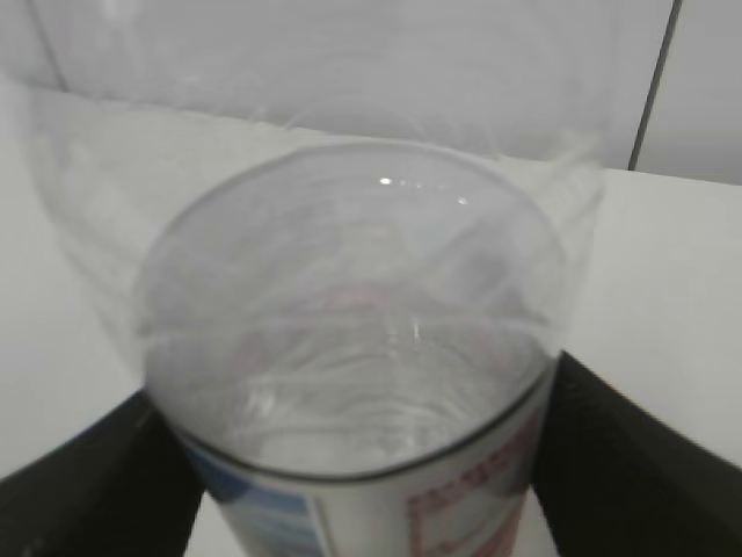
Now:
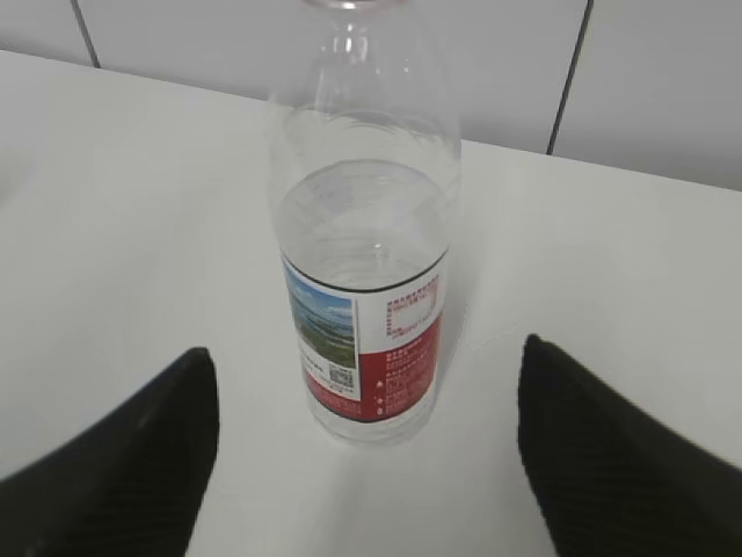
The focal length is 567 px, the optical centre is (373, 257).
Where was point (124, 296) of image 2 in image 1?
[23, 395]
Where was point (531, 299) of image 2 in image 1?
[647, 390]
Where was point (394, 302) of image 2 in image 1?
[427, 495]
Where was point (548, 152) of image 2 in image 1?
[631, 169]
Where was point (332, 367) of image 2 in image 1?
out of view
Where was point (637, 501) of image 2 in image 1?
on the gripper
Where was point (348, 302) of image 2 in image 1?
[300, 503]
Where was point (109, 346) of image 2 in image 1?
out of view
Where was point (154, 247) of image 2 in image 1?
[80, 319]
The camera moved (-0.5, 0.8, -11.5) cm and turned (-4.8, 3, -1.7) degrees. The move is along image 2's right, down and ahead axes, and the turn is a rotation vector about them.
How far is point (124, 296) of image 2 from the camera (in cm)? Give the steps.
Same point in image 1: (23, 395)
Lens distortion: small
Corrected for the turn = (23, 395) rotated by (4.8, -3, 1.7) degrees = (-17, 338)
Disparity in x = -17 - 124 = -141 px
Pixels from centre = -17 - 373 = -390 px
Depth = (focal length * move right - pixels from centre * move ahead) / disparity = (567 * (-0.5) - (-390) * (-11.5)) / (-141) = (-283.5 - 4485) / (-141) = -4768.5 / (-141) = 33.8 cm
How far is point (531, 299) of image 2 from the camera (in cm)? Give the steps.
Same point in image 1: (647, 390)
Lens distortion: small
Corrected for the turn = (647, 390) rotated by (4.8, -3, 1.7) degrees = (604, 346)
Disparity in x = 604 - 531 = 73 px
Pixels from centre = 604 - 373 = 231 px
Depth = (focal length * move right - pixels from centre * move ahead) / disparity = (567 * (-0.5) - 231 * (-11.5)) / 73 = (-283.5 - (-2656.5)) / 73 = 2373 / 73 = 32.5 cm
